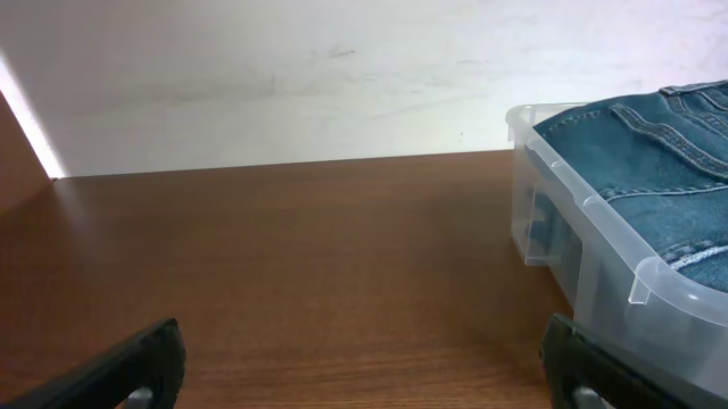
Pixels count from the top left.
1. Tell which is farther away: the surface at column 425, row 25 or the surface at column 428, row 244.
The surface at column 425, row 25.
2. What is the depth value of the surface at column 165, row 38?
21.2 inches.
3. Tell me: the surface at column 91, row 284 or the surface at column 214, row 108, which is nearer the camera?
The surface at column 91, row 284.
